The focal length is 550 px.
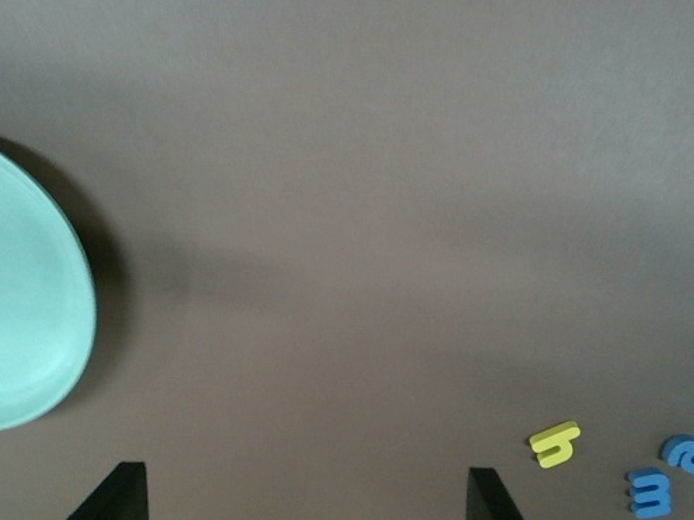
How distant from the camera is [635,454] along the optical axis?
37.0 centimetres

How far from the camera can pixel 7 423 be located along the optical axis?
341 millimetres

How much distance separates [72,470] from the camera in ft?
1.26

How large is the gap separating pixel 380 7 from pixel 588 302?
215 mm

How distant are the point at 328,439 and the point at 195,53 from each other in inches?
10.17

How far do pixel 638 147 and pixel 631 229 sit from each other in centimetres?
4.8

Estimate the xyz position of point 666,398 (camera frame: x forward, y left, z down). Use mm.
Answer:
(358, -214, 93)

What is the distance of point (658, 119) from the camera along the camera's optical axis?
0.31 meters

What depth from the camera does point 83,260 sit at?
309 mm

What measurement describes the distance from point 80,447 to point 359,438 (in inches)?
7.86

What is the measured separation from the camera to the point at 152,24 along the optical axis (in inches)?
11.97

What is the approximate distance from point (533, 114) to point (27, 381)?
0.36 metres

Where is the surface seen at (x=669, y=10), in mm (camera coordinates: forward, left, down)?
(297, -172, -133)

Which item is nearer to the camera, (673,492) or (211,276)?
(211,276)

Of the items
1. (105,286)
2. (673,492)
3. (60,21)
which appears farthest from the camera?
(673,492)

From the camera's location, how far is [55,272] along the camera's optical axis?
1.111 ft

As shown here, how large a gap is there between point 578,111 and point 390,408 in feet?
0.71

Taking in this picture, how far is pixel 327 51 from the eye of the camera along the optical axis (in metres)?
0.31

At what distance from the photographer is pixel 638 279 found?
337 millimetres

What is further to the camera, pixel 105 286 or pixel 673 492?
pixel 673 492

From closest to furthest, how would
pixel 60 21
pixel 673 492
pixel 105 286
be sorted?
1. pixel 60 21
2. pixel 105 286
3. pixel 673 492

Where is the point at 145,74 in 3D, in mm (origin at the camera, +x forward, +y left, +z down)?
(311, 114, -105)

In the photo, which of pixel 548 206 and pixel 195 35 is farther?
pixel 548 206
